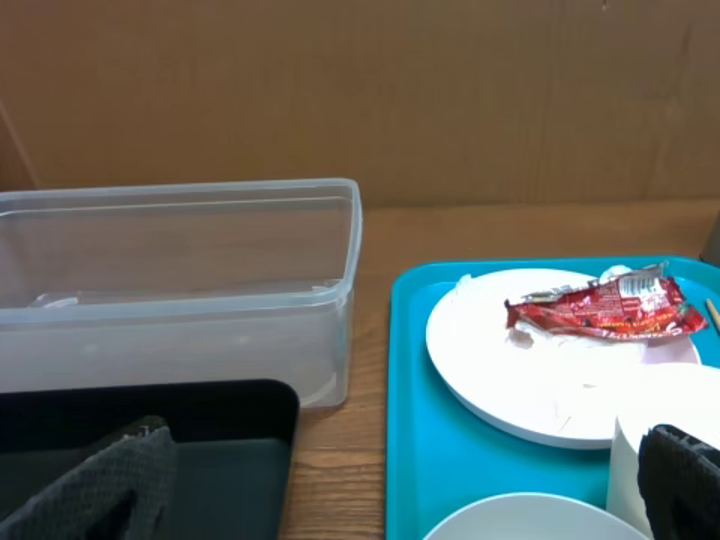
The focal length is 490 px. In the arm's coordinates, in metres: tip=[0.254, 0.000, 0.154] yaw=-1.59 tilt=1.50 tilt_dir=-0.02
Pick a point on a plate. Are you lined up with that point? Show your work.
Plate: pixel (530, 374)
Spot straight below the gripper: below the picture
Error right in the picture ≈ 0.084 m
Error up in the picture ≈ 0.195 m
Picture right, in the arm's axes = (cos(yaw), sin(yaw)) = (cos(-1.59), sin(-1.59)) = (-0.019, -1.000)
Picture up, in the arm's axes = (-sin(yaw), cos(yaw)) = (1.000, -0.019)
Move = error right · picture right + error up · picture up = 0.084 · (-0.019, -1.000) + 0.195 · (1.000, -0.019) = (0.193, -0.088) m
Target = tip + move = (0.254, 0.000) + (0.193, -0.088) = (0.447, -0.088) m
Length of the move = √(0.193² + (-0.088)²) = 0.212 m
Lined up (within 0.02 m)? 0.212 ≥ 0.02, so no
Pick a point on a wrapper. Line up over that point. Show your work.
Wrapper: pixel (597, 306)
Spot straight below the gripper: below the picture
Error right in the picture ≈ 0.134 m
Error up in the picture ≈ 0.222 m
Picture right, in the arm's axes = (cos(yaw), sin(yaw)) = (cos(-1.59), sin(-1.59)) = (-0.019, -1.000)
Picture up, in the arm's axes = (-sin(yaw), cos(yaw)) = (1.000, -0.019)
Move = error right · picture right + error up · picture up = 0.134 · (-0.019, -1.000) + 0.222 · (1.000, -0.019) = (0.219, -0.138) m
Target = tip + move = (0.254, 0.000) + (0.219, -0.138) = (0.473, -0.138) m
Length of the move = √(0.219² + (-0.138)²) = 0.259 m
Lined up already (within 0.02 m)? 0.259 ≥ 0.02, so no
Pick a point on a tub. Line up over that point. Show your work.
Tub: pixel (138, 285)
Spot straight below the gripper: below the picture
Error right in the picture ≈ -0.246 m
Error up in the picture ≈ 0.307 m
Picture right, in the arm's axes = (cos(yaw), sin(yaw)) = (cos(-1.59), sin(-1.59)) = (-0.019, -1.000)
Picture up, in the arm's axes = (-sin(yaw), cos(yaw)) = (1.000, -0.019)
Move = error right · picture right + error up · picture up = -0.246 · (-0.019, -1.000) + 0.307 · (1.000, -0.019) = (0.312, 0.240) m
Target = tip + move = (0.254, 0.000) + (0.312, 0.240) = (0.566, 0.240) m
Length of the move = √(0.312² + 0.240²) = 0.394 m
Lined up already (within 0.02 m)? 0.394 ≥ 0.02, so no
